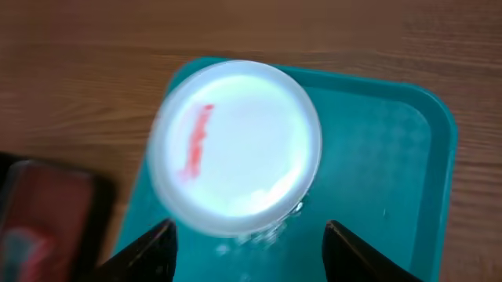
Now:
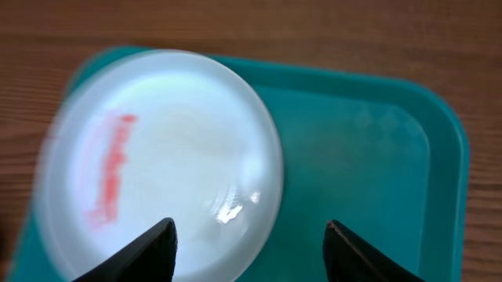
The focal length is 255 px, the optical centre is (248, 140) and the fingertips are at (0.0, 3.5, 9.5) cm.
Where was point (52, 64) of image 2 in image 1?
[157, 68]
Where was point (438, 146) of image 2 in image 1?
[435, 132]
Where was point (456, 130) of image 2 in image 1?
[449, 121]
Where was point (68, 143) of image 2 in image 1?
[168, 122]
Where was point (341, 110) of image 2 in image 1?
[367, 105]
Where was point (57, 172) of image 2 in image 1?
[159, 142]
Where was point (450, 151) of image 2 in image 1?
[444, 135]
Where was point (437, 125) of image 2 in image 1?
[435, 117]
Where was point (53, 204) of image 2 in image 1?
[157, 164]
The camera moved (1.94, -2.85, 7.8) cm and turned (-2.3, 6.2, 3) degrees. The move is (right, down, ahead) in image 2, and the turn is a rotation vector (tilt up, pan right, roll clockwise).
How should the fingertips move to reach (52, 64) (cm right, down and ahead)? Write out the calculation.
Match in image 1: (157, 68)
Lens distortion: small
With the camera's turn undone = (157, 68) rotated by (2.3, -6.2, -3) degrees = (119, 59)
Parallax in x = 119 - 52 = 67 px
Pixels from centre = 119 - 248 = -129 px
Depth = (focal length * move right - pixels from centre * move ahead) / parallax = (255 * 1.94 - (-129) * 7.8) / 67 = (494.7 - (-1006.2)) / 67 = 1500.9 / 67 = 22.4 cm
Right of the camera: about -17.4 cm
Down from the camera: about -6.7 cm
Offset = (right, down, depth) - fingertips = (-17.4, -6.7, 22.4) - (0.0, 3.5, 9.5) = (-17.4, -10.2, 12.9) cm
Would closing now pinch that exact spot? no
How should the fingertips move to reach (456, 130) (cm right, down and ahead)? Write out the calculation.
Match in image 1: (449, 121)
Lens distortion: small
With the camera's turn undone = (449, 121) rotated by (2.3, -6.2, -3) degrees = (407, 103)
Parallax in x = 407 - 456 = -49 px
Pixels from centre = 407 - 248 = 159 px
Depth = (focal length * move right - pixels from centre * move ahead) / parallax = (255 * 1.94 - 159 * 7.8) / (-49) = (494.7 - 1240.2) / (-49) = -745.5 / (-49) = 15.2 cm
Right of the camera: about 12.6 cm
Down from the camera: about -0.6 cm
Offset = (right, down, depth) - fingertips = (12.6, -0.6, 15.2) - (0.0, 3.5, 9.5) = (12.6, -4.1, 5.7) cm
Would closing now pinch that exact spot? no
